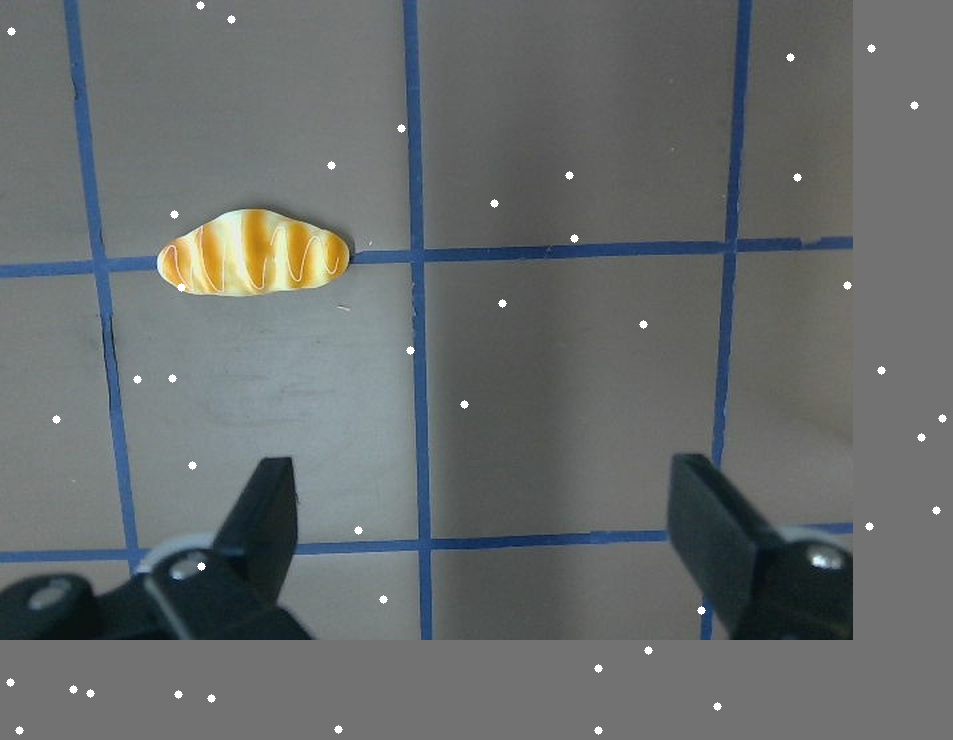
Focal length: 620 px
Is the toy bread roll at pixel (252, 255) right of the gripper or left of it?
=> left
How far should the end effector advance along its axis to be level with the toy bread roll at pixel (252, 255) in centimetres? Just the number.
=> 29.1
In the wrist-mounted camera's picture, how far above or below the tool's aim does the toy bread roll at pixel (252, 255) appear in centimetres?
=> up by 2.3
